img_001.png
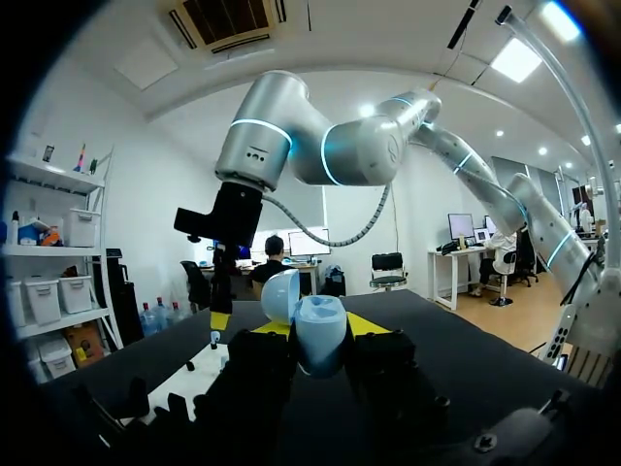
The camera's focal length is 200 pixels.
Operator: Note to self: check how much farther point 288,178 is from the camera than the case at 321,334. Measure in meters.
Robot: about 2.9 metres
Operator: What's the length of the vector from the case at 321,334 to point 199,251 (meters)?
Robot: about 3.1 metres
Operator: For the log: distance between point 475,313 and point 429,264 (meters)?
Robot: about 1.0 metres
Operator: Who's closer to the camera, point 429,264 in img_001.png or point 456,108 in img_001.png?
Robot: point 456,108 in img_001.png
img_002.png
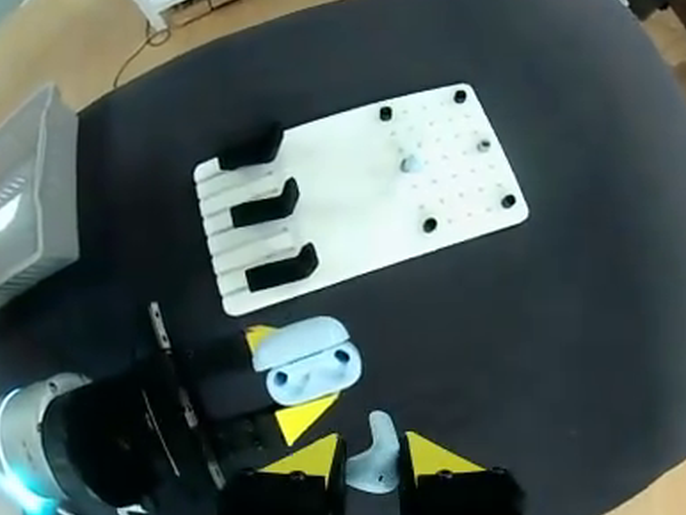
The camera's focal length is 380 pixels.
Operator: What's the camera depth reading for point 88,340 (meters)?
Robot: about 0.3 metres
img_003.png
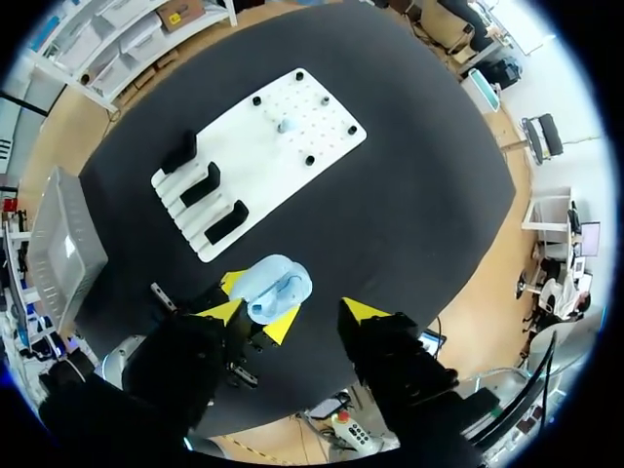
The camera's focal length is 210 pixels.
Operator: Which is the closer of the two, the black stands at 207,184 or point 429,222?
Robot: the black stands at 207,184
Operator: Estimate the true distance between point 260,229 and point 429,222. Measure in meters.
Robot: about 0.3 metres
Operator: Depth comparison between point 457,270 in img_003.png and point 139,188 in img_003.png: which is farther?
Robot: point 457,270 in img_003.png
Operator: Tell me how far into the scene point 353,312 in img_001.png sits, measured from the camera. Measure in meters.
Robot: about 0.5 metres
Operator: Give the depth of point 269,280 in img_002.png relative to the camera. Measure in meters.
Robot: about 0.3 metres
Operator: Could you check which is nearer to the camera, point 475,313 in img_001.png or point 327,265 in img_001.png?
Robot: point 475,313 in img_001.png
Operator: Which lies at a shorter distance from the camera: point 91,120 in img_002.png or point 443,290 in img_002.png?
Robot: point 443,290 in img_002.png
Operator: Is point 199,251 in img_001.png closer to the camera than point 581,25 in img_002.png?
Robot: nope
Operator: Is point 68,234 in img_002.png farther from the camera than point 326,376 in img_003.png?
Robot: yep
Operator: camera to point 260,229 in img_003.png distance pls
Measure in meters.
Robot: about 0.3 metres
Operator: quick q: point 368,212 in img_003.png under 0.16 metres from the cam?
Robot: nope
